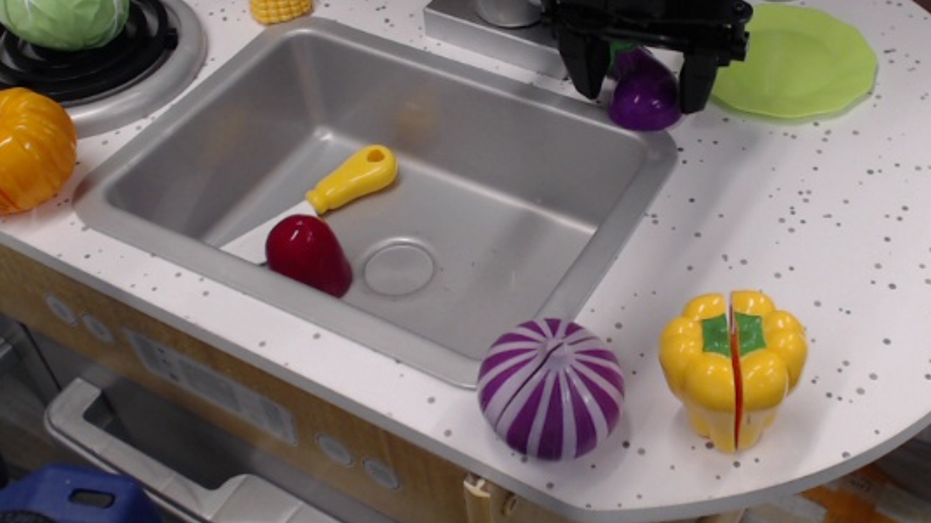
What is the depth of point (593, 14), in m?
0.51
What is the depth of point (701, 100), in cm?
51.7
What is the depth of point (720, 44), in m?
0.49
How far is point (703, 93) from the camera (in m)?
0.51
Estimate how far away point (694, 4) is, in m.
0.48
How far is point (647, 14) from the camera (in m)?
0.48
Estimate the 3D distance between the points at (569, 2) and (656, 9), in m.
0.05
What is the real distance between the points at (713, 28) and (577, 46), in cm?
6.6
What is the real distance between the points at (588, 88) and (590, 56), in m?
0.02
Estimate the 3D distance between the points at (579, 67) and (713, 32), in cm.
7.2
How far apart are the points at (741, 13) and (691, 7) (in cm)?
2.3
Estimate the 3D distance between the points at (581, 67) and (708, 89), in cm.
6.4
